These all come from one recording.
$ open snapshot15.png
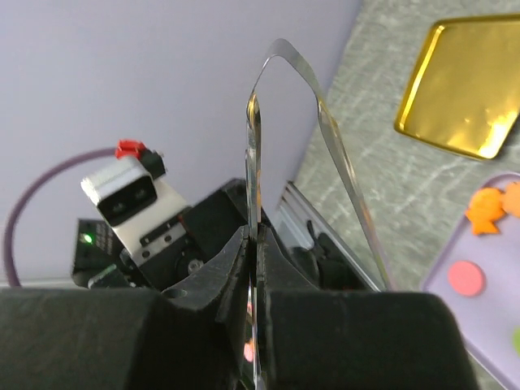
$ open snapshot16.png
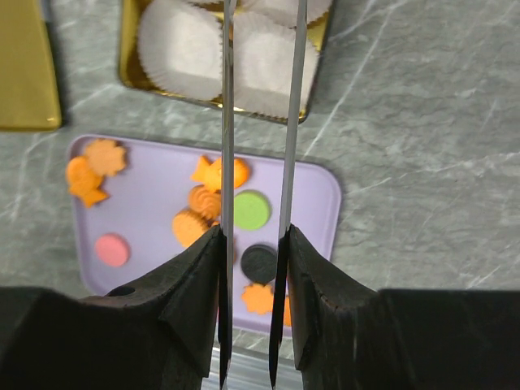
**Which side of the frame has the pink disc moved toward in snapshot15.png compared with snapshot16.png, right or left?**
right

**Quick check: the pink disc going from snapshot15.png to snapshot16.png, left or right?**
left

